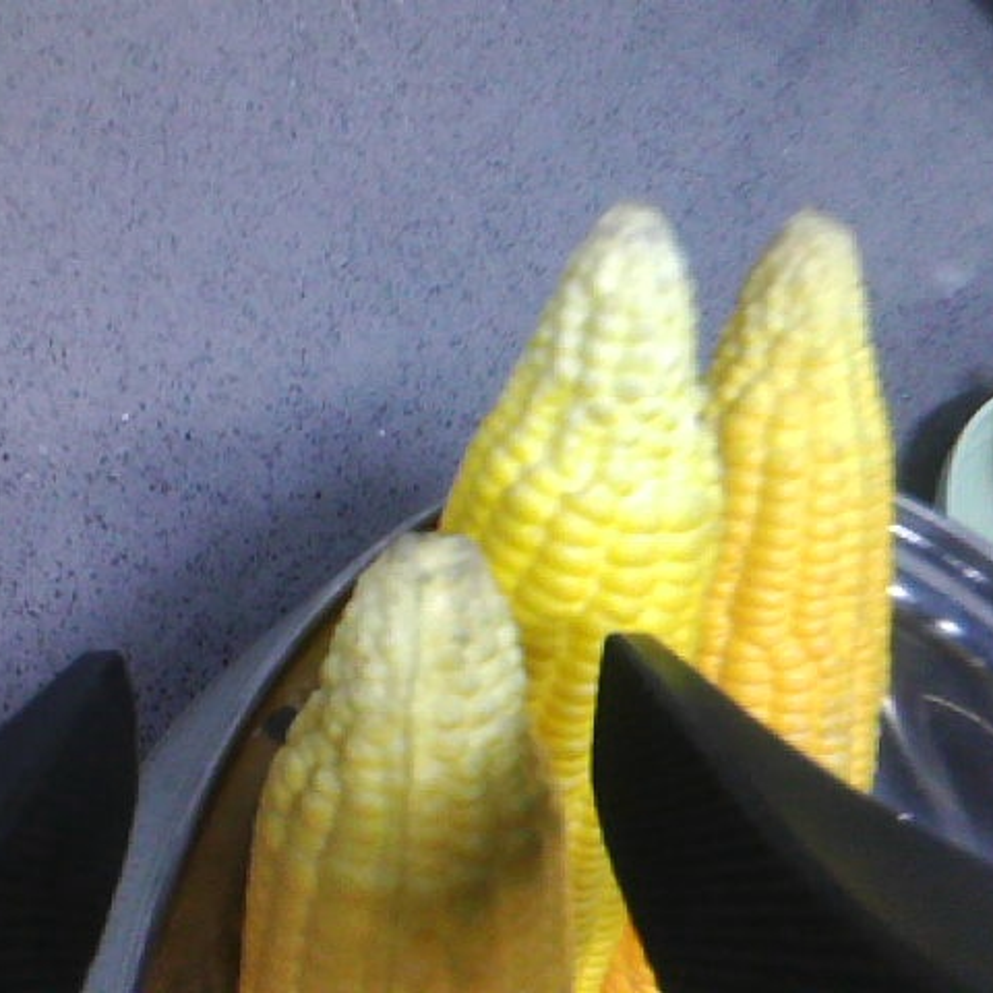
What is the Euclidean distance from the gripper fingertips to the corn at x=408, y=863 in cm?
1.8 centimeters.
